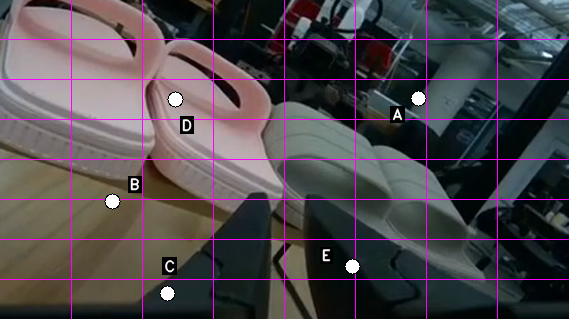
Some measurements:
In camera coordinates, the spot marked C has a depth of 6 cm.
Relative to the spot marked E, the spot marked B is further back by 42 cm.
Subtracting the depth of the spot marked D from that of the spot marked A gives 447 cm.
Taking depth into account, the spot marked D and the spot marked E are 25 cm apart.
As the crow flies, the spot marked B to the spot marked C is 47 cm.
